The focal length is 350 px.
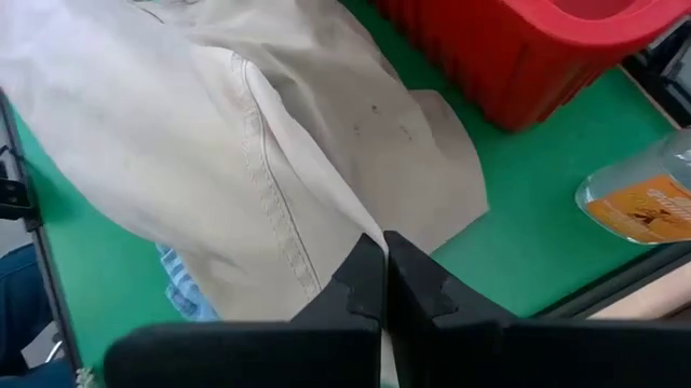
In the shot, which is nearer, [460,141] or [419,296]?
[419,296]

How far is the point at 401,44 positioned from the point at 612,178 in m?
0.279

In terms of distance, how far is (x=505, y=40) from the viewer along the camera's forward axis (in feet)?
0.890

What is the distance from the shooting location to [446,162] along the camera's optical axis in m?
0.380

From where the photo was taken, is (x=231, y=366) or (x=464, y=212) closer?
(x=231, y=366)

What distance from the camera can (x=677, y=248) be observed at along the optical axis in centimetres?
34.0

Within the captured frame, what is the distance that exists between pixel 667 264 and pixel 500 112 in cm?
21.9

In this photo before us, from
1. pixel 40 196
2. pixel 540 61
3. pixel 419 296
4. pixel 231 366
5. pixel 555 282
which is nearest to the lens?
pixel 231 366

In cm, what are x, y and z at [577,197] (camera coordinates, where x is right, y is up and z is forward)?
(25.3, -0.5, 37.0)

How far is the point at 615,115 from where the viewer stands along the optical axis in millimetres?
387

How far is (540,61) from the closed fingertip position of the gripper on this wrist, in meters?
0.229

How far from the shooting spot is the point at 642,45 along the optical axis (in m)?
0.205

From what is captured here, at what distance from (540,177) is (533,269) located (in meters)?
0.102

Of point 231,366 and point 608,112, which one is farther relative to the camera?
point 608,112

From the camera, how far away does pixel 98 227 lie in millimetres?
449

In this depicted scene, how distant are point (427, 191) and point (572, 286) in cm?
17.6

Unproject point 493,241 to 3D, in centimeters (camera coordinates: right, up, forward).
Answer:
(16.5, -5.3, 37.5)

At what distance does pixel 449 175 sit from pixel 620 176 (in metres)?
0.149

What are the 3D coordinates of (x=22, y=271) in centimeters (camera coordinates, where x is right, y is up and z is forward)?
(-59.0, -14.4, 63.9)

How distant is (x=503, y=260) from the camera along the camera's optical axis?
0.370m

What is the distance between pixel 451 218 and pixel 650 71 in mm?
269

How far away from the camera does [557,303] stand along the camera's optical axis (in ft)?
1.149

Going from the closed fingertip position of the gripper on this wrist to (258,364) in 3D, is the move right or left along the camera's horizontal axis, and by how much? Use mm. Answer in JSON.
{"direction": "left", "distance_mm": 19}

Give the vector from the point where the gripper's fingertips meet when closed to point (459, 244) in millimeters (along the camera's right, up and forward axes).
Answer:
(119, -37, 271)

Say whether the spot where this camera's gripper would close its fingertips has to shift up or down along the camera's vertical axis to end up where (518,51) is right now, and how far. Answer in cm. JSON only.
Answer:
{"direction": "up", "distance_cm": 12.8}

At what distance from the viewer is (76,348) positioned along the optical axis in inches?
16.32

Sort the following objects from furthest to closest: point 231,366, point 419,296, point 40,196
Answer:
point 40,196
point 419,296
point 231,366
